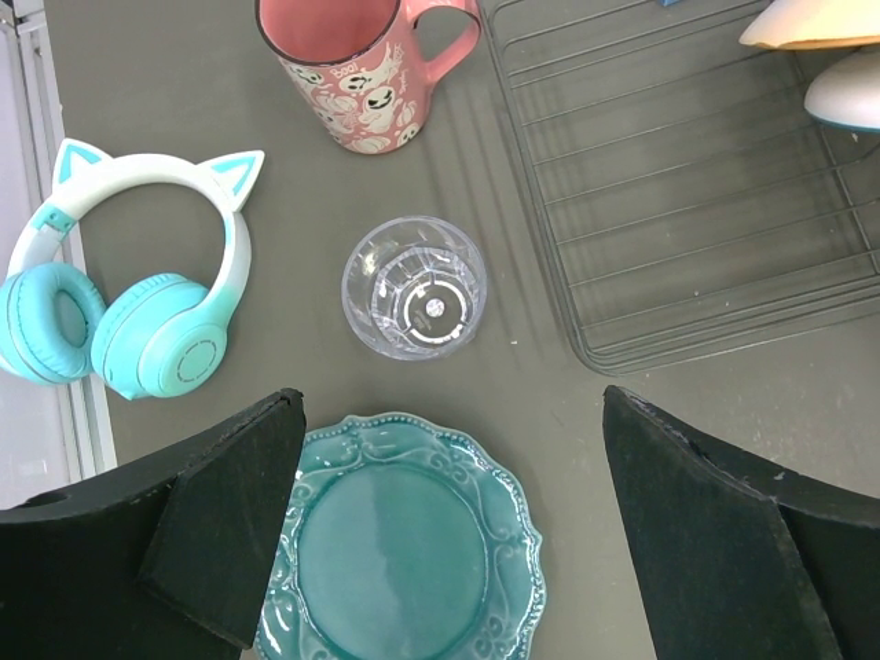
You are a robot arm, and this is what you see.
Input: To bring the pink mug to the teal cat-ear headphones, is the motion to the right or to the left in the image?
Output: left
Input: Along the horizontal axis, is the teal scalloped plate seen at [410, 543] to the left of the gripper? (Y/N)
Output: Y
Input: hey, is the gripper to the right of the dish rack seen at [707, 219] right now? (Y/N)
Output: N
